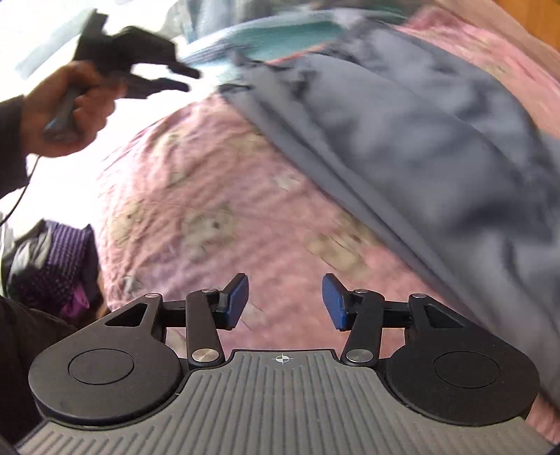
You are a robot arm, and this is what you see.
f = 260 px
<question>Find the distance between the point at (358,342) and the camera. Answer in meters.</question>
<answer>around 0.066 m</answer>
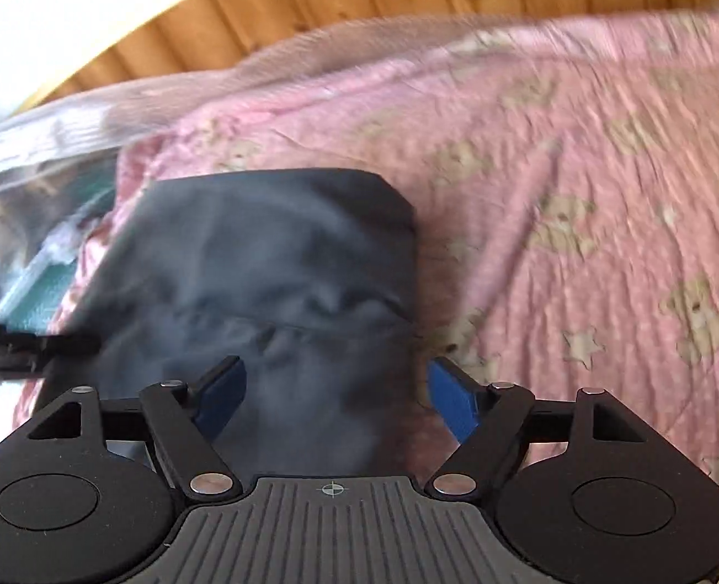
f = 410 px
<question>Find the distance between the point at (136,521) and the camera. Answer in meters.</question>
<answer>around 0.046 m</answer>
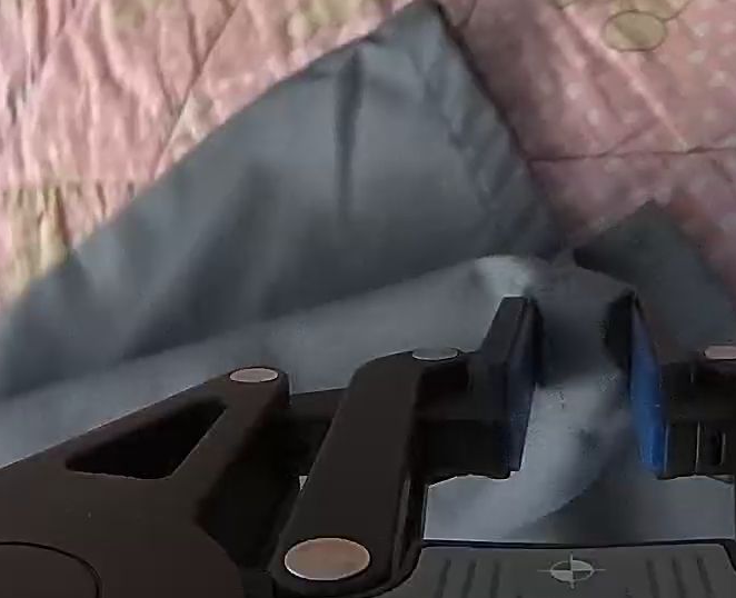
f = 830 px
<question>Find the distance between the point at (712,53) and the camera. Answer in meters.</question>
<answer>around 0.242 m</answer>
